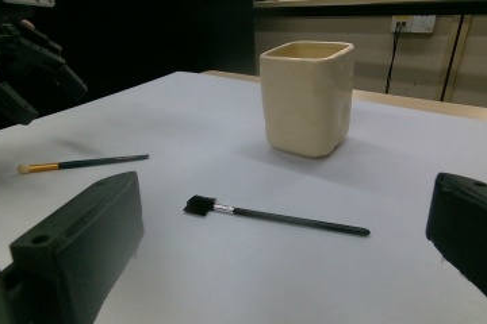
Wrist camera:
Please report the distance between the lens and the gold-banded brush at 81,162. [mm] approximately 362 mm
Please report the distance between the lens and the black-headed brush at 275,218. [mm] approximately 251 mm
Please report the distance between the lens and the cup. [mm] approximately 286 mm
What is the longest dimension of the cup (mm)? approximately 137 mm
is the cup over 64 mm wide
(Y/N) Y
